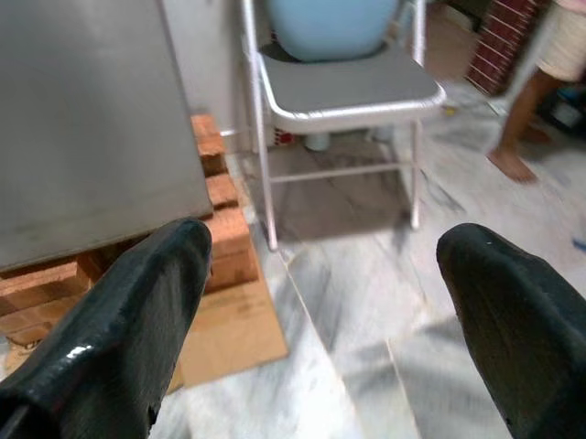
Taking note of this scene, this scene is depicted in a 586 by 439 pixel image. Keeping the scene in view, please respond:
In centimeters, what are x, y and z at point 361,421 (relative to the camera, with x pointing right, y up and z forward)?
(14.0, -41.5, 74.2)

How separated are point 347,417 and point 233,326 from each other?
31.7 cm

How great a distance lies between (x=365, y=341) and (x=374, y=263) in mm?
213

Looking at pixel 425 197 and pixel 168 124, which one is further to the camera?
pixel 425 197

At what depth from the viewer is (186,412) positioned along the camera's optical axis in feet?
2.469

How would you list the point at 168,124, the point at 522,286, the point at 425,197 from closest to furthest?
the point at 522,286
the point at 168,124
the point at 425,197

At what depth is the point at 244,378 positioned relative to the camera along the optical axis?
796 mm

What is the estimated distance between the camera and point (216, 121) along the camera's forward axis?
1179 mm

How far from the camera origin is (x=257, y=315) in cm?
88.4

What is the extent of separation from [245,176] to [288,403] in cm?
69.7

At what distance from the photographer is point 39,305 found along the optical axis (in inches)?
29.89

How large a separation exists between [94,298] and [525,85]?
4.315 feet

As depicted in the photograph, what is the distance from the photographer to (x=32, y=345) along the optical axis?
0.836m

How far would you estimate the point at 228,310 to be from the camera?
2.930ft

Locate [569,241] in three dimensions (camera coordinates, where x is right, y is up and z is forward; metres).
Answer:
(0.793, -0.075, 1.045)

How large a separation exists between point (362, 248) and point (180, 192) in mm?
510

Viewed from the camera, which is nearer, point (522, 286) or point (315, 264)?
point (522, 286)

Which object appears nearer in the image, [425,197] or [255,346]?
[255,346]

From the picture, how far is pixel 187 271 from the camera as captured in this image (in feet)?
0.283

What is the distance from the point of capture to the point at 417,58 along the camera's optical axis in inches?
35.31

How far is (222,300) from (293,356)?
0.221 m

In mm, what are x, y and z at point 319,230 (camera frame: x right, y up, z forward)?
(77, -43, 1041)

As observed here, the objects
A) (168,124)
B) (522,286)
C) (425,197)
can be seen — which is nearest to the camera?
(522,286)
